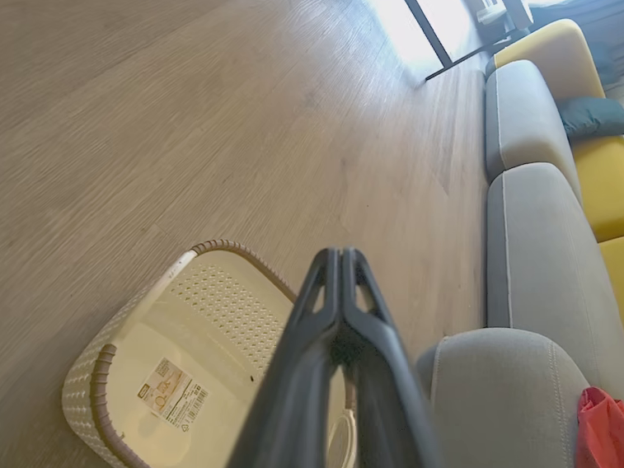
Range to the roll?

I'd need a view that shows the roll, and this one doesn't.

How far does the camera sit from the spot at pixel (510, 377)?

2.2 feet

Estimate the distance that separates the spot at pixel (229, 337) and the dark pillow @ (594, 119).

8.7 feet

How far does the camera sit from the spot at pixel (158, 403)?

1.7 feet

